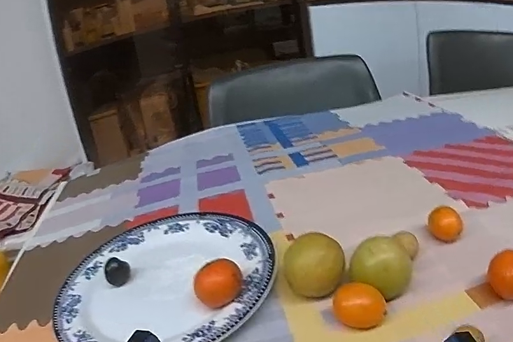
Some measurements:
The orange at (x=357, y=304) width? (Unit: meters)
0.038 meters.

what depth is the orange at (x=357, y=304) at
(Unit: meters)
0.264 meters.

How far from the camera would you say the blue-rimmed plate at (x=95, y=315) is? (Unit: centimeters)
31.5 centimeters.

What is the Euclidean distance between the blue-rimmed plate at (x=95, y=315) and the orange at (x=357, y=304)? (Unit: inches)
9.2 inches.

